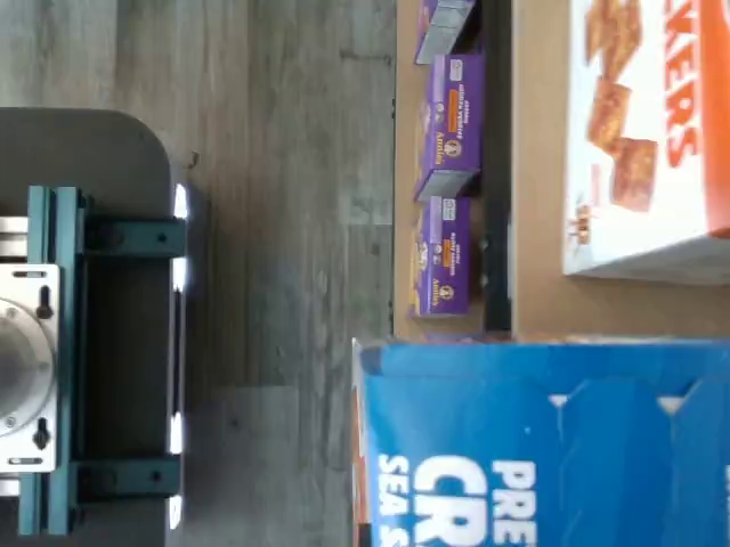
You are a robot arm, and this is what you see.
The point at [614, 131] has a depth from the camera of 27.6 centimeters.
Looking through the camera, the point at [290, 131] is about 106.0 centimeters away.
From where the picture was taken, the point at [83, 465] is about 65.0 centimeters away.
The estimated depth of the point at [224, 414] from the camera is 102.0 centimeters.
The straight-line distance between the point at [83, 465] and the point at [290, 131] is 59.5 centimeters.
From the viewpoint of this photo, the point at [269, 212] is 104.8 centimeters away.
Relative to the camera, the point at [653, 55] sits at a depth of 24.3 centimeters.
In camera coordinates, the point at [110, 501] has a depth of 65.9 centimeters.
